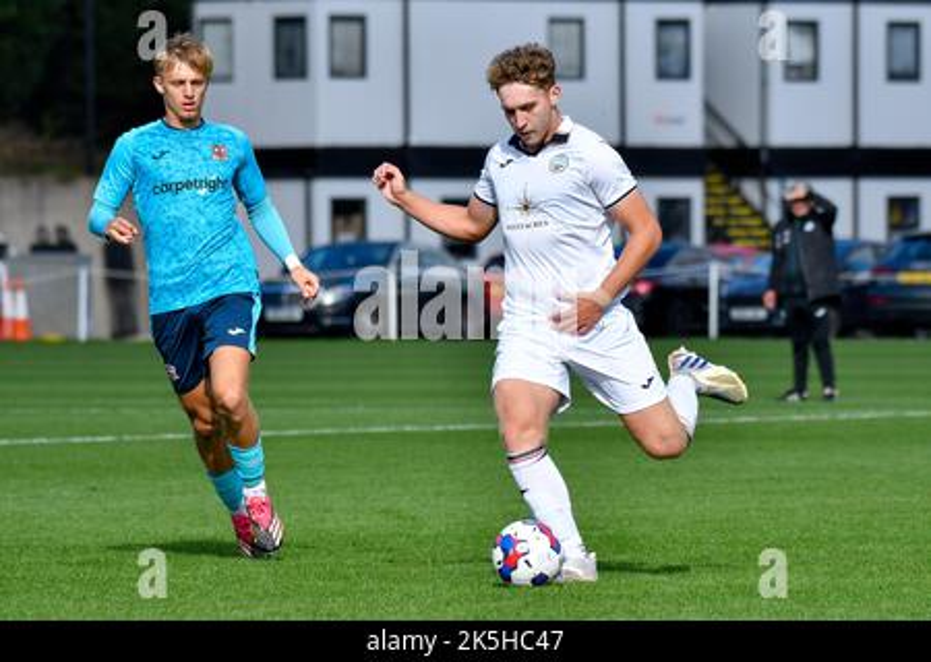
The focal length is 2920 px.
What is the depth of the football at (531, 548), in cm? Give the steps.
Endpoints: (491, 556), (562, 557)
True size ≈ 29.5 cm
Size in the image = √((562 − 491)² + (557 − 556)²) = 71 px
Depth = focal length × true size / size in the image = 2920 × 29.5 / 71 = 1213.2 cm
